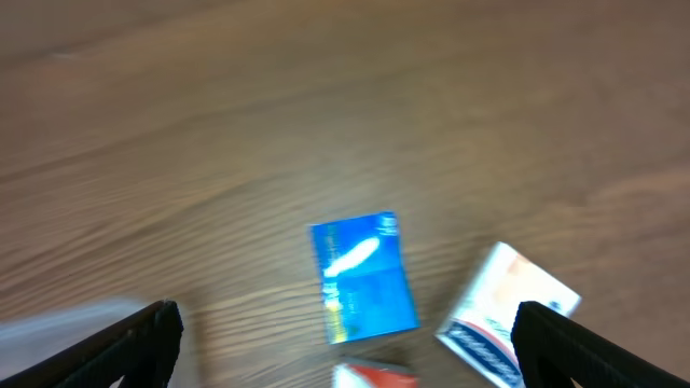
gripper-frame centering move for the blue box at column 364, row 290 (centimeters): right: 2 / down: 15
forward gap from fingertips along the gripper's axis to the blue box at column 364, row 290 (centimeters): 19
